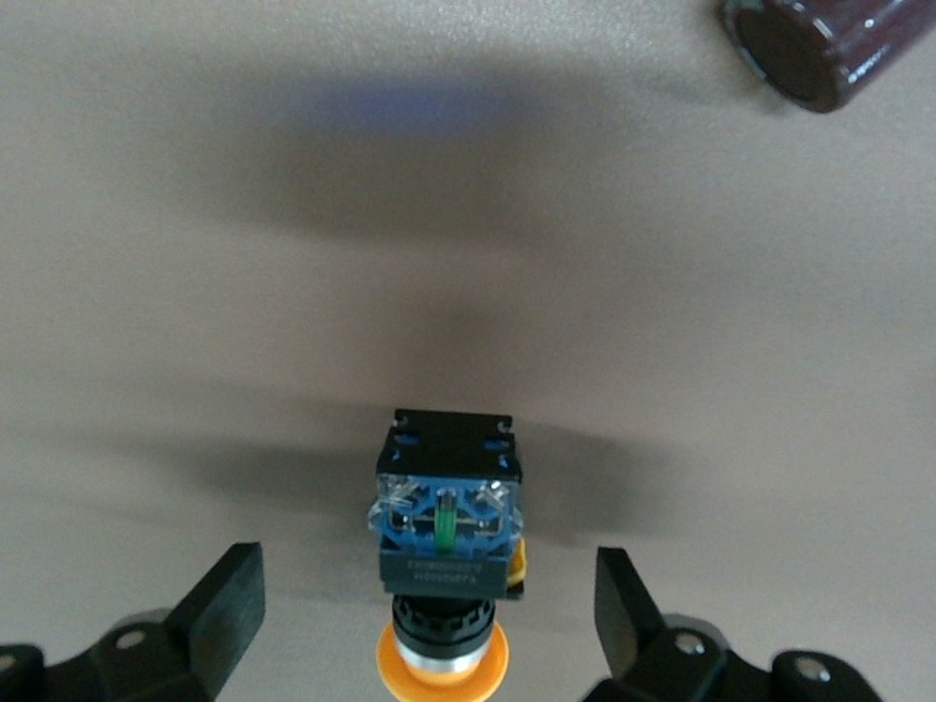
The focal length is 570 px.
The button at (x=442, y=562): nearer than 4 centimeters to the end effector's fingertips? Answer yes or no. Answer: yes
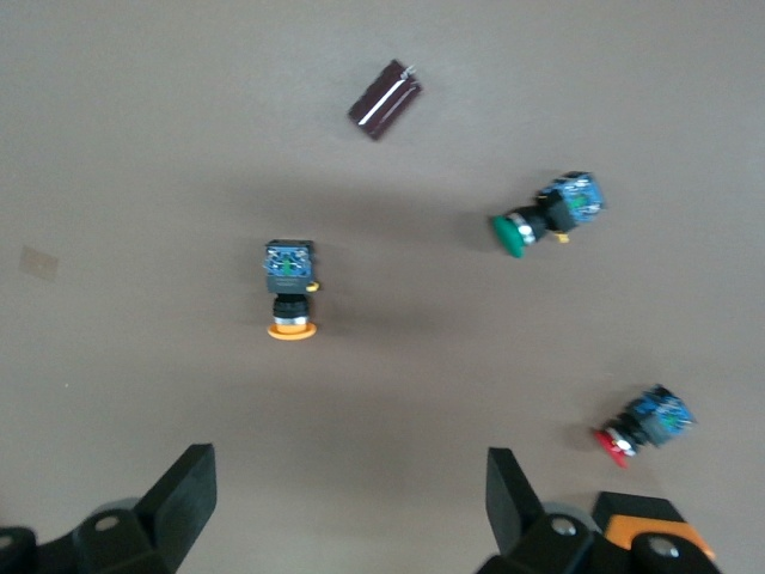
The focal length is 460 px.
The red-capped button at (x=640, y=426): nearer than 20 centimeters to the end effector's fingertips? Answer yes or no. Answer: no
